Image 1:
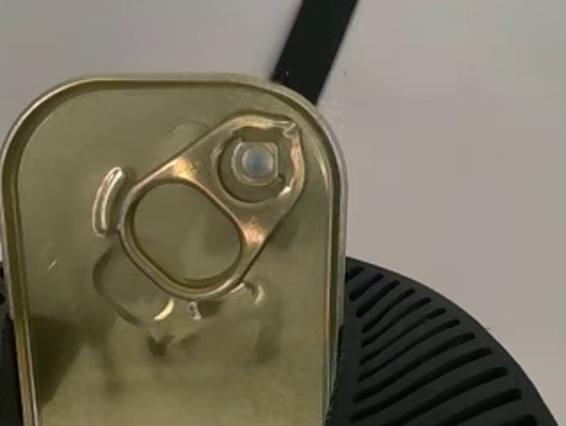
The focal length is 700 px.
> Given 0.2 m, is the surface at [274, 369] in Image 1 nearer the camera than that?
yes
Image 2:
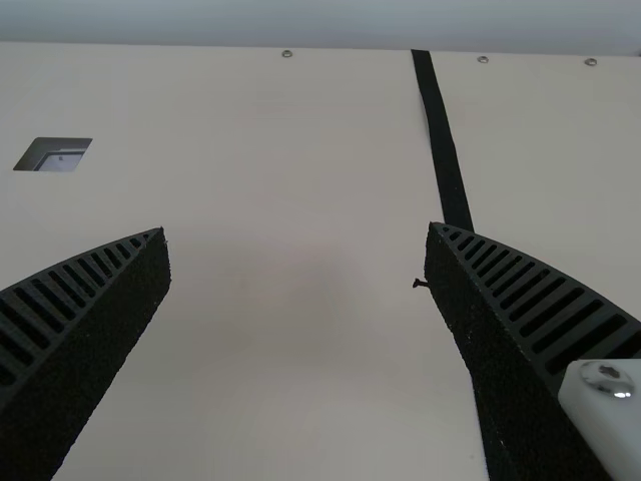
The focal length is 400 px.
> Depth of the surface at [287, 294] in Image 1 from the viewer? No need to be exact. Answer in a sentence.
The surface at [287, 294] in Image 1 lies at roughly 0.10 m from the camera.
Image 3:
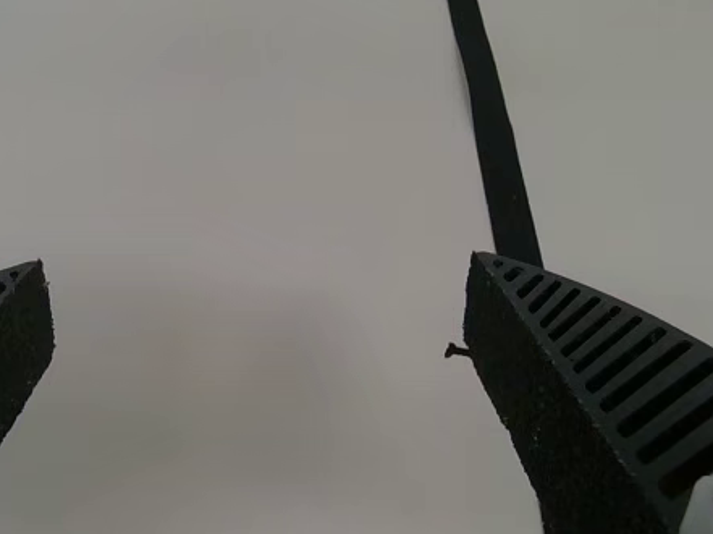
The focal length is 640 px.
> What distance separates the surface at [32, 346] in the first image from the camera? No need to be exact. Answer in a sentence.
The camera is separated from the surface at [32, 346] in the first image by 0.10 m.
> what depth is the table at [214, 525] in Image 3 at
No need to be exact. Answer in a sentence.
The estimated depth of the table at [214, 525] in Image 3 from the camera is 0.25 m.
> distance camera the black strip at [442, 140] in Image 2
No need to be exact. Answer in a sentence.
Seen from the camera, the black strip at [442, 140] in Image 2 lies at a depth of 0.41 m.
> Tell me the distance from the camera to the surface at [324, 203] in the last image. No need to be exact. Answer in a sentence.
Looking through the camera, the surface at [324, 203] in the last image is about 0.36 m away.
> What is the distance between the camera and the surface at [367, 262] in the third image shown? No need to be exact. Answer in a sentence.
The distance from the camera to the surface at [367, 262] in the third image shown is 0.34 m.
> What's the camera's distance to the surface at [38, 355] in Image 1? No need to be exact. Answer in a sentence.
The distance between the lens and the surface at [38, 355] in Image 1 is 0.10 m.
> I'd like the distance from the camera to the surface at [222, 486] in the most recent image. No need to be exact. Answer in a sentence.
From where the picture was taken, the surface at [222, 486] in the most recent image is about 0.26 m away.
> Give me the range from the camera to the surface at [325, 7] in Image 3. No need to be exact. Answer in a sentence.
The camera sees the surface at [325, 7] in Image 3 at a depth of 0.49 m.
